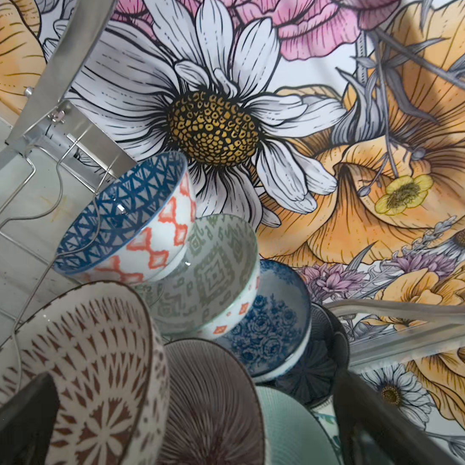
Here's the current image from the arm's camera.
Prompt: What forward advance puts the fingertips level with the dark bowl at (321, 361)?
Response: 6.1 in

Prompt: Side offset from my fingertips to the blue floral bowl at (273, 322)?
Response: 3.3 in right

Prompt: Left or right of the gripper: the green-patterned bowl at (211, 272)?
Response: right

